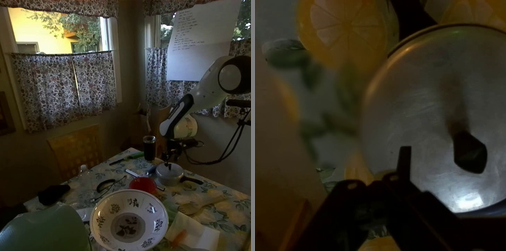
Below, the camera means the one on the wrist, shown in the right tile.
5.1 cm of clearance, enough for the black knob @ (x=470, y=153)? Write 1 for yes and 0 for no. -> 1
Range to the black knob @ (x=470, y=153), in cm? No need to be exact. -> 16
